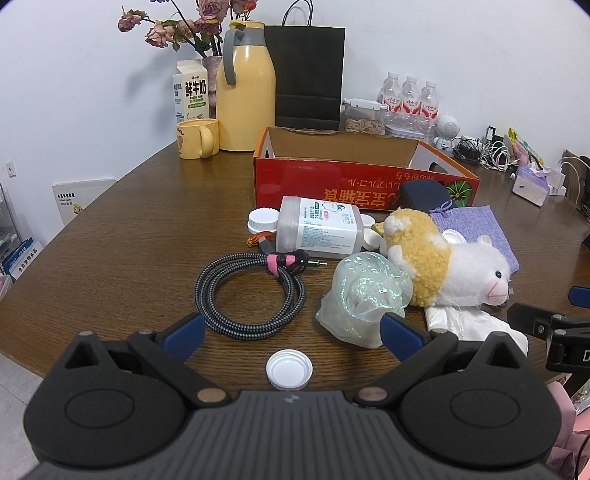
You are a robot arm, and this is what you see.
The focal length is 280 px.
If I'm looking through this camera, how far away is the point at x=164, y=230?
About 31.4 cm from the camera.
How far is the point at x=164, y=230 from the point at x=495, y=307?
They're about 38.5 cm apart.
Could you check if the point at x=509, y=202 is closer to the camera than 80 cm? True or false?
True.
